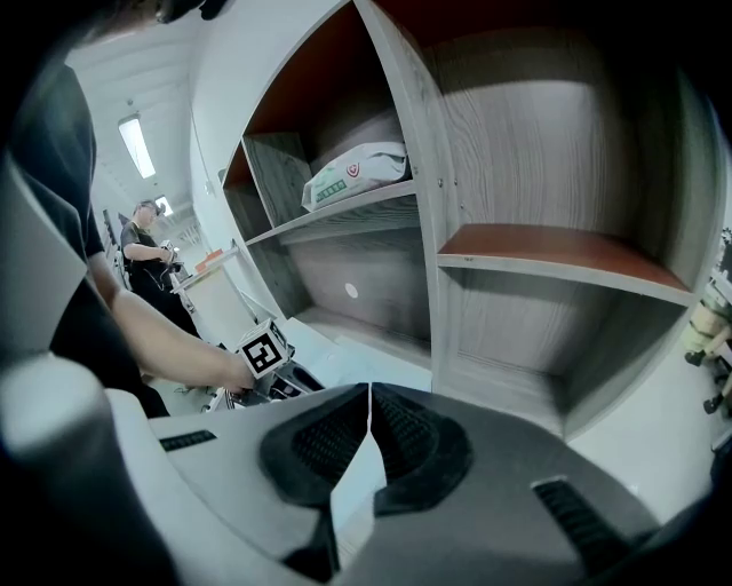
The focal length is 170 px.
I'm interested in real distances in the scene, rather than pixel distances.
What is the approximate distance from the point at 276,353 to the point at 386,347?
0.886ft

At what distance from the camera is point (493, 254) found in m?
0.118

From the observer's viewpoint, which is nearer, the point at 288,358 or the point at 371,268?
the point at 288,358

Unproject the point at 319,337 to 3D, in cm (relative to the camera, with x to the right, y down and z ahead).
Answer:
(-15.3, 13.1, 52.8)

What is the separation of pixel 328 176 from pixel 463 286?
26.2 centimetres

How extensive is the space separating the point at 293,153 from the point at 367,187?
27.9 cm

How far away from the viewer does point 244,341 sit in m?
0.242

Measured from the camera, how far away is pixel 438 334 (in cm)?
19.7

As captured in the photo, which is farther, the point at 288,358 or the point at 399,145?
the point at 288,358

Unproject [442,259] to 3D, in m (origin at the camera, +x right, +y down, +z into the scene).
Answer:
(0.066, -0.032, 0.145)

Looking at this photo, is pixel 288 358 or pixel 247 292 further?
pixel 247 292

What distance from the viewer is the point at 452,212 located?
0.174 meters

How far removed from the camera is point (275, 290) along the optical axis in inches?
24.41

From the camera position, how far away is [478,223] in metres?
0.211

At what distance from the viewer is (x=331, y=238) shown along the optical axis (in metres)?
0.434

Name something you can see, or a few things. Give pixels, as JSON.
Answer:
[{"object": "person", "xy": [143, 246]}]

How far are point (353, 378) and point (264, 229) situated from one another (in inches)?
22.67

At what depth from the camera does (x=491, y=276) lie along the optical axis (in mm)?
234
